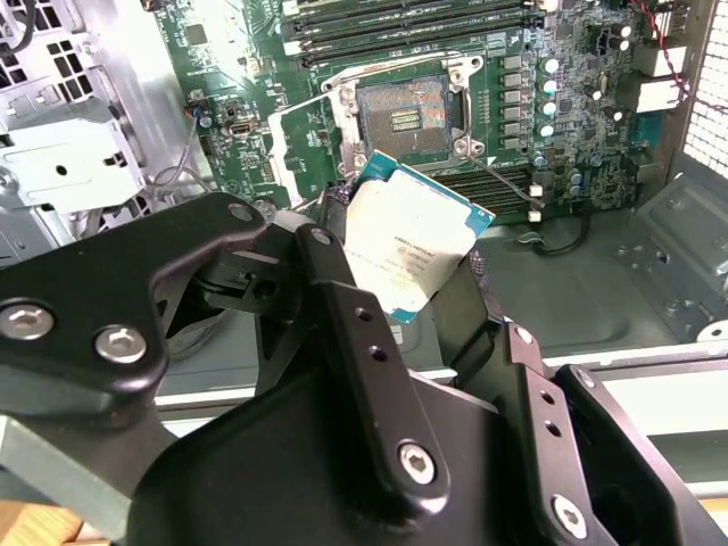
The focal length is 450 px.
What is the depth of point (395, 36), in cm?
27.1
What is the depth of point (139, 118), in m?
0.320
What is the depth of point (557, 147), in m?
0.308
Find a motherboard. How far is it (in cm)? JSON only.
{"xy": [479, 91], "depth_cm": 28.9}
